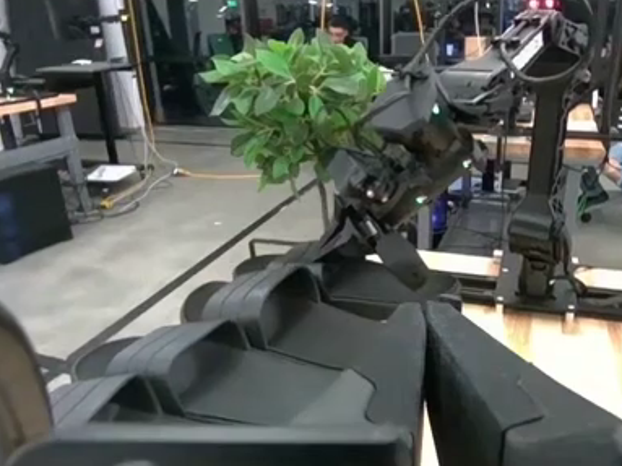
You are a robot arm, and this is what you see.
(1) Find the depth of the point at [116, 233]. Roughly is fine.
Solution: 3.6 m
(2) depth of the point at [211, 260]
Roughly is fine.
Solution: 3.1 m
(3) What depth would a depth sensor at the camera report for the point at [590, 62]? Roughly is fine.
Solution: 0.6 m
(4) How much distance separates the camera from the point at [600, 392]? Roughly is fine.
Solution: 0.6 m
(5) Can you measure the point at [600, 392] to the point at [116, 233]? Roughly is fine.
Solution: 3.4 m
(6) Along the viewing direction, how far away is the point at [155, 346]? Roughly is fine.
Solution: 0.4 m
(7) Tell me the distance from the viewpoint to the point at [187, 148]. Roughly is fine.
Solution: 5.3 m
